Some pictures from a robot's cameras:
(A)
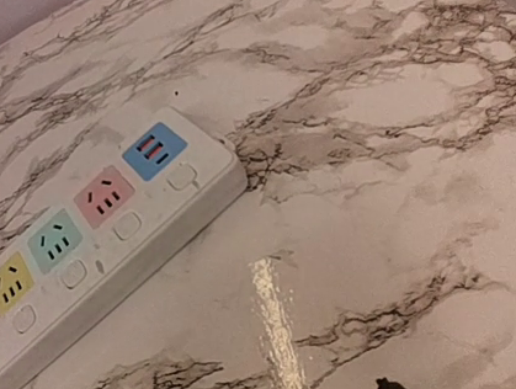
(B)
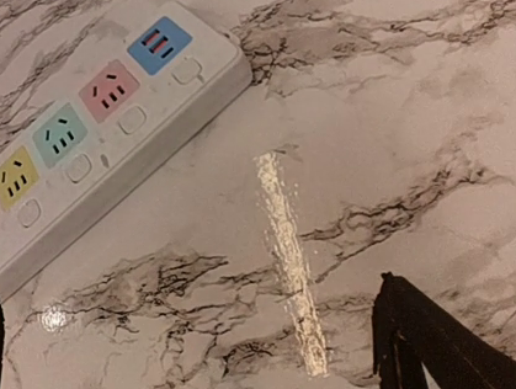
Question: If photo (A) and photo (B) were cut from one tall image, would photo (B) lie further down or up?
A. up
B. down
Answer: B

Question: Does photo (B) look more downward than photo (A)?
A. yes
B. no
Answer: A

